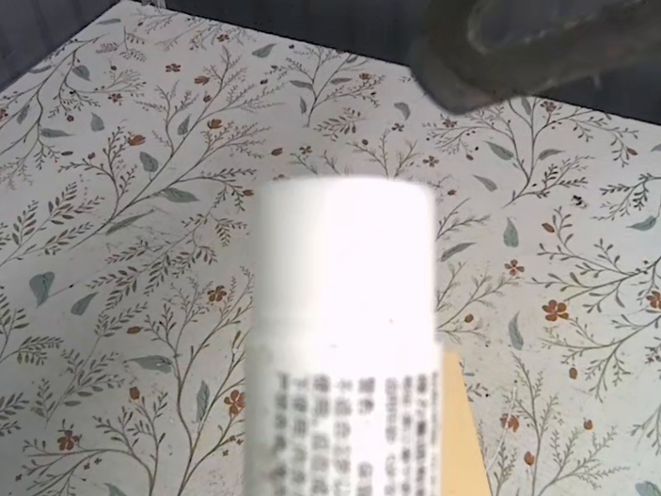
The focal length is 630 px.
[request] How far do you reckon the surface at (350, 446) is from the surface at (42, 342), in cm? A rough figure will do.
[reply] 44 cm
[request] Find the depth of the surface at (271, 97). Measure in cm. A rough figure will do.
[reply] 65 cm
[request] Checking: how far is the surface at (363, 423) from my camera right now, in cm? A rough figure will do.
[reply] 6 cm
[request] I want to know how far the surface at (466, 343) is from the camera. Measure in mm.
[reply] 443 mm
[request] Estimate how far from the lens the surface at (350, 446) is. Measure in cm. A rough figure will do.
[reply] 6 cm
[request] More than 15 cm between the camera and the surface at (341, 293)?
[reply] No
